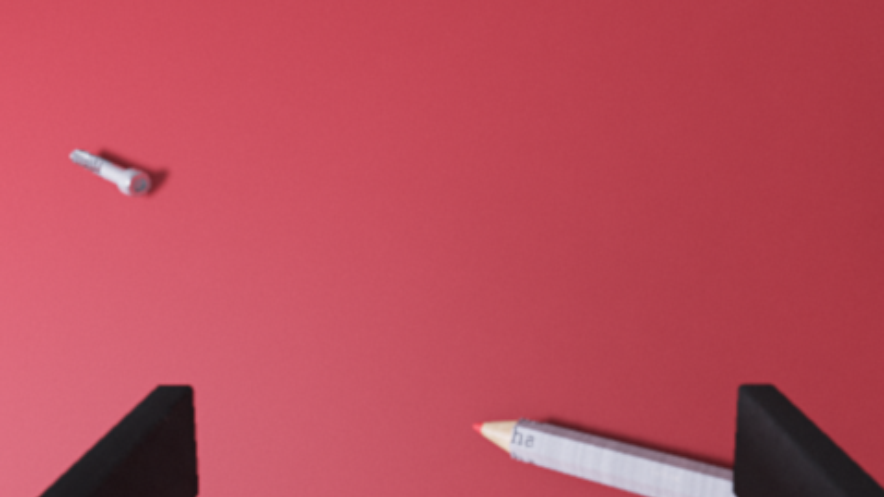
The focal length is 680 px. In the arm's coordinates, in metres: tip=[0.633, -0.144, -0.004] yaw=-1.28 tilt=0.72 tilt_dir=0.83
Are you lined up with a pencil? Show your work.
Pencil: pixel (619, 466)
Where the gripper would land, going straight down: (597, 473)
Offset right in the picture ~ 0.007 m
Offset up in the picture ~ 0.001 m
Picture right, in the arm's axes = (cos(yaw), sin(yaw)) = (cos(-1.28), sin(-1.28)) = (0.287, -0.958)
Picture up, in the arm's axes = (-sin(yaw), cos(yaw)) = (0.958, 0.287)
Move = offset right * picture right + offset up * picture up = 0.007 * (0.287, -0.958) + 0.001 * (0.958, 0.287) = (0.003, -0.006) m
Goal = tip + move = (0.633, -0.144) + (0.003, -0.006) = (0.636, -0.150) m
Distance to move = sqrt(0.003**2 + (-0.006)**2) = 0.007 m
Lined up (within 0.02 m)? 0.007 < 0.02, so yes
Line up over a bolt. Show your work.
Bolt: pixel (126, 180)
Where the gripper would land, going straight down: (597, 473)
Offset right in the picture ~ -0.207 m
Offset up in the picture ~ 0.129 m
Picture right, in the arm's axes = (cos(yaw), sin(yaw)) = (cos(-1.28), sin(-1.28)) = (0.287, -0.958)
Picture up, in the arm's axes = (-sin(yaw), cos(yaw)) = (0.958, 0.287)
Move = offset right * picture right + offset up * picture up = -0.207 * (0.287, -0.958) + 0.129 * (0.958, 0.287) = (0.064, 0.235) m
Goal = tip + move = (0.633, -0.144) + (0.064, 0.235) = (0.697, 0.091) m
Distance to move = sqrt(0.064**2 + 0.235**2) = 0.244 m
Lined up to begin with (within 0.02 m)? 0.244 >= 0.02, so no
